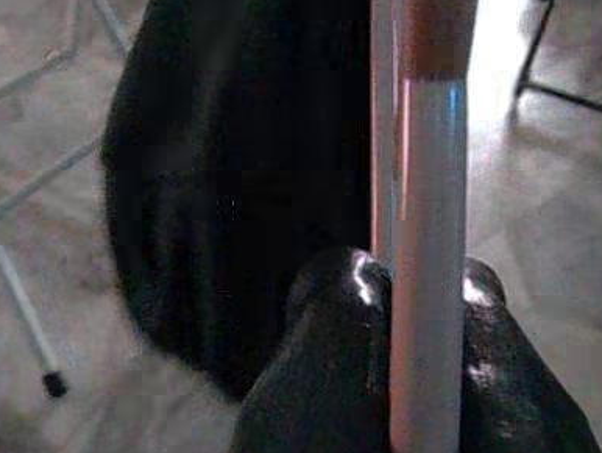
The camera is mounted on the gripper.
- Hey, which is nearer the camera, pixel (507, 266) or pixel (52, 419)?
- pixel (52, 419)
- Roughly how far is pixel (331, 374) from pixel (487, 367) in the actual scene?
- 0.6 in
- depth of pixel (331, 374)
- 2.4 in
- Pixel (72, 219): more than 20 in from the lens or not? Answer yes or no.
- yes
